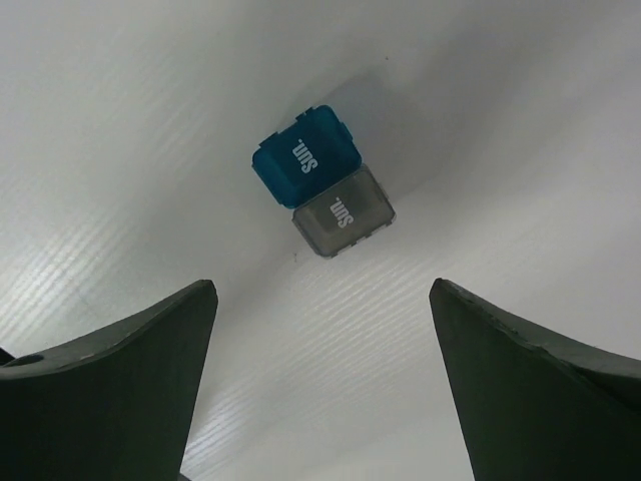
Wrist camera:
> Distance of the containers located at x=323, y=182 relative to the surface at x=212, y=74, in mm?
67 mm
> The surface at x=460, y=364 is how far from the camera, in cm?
11.9 cm
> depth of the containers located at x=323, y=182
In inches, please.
6.1 in
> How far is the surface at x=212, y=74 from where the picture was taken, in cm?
16.4 cm
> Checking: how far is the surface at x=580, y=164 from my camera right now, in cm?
17.4 cm
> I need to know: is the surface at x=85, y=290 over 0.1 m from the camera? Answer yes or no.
Yes
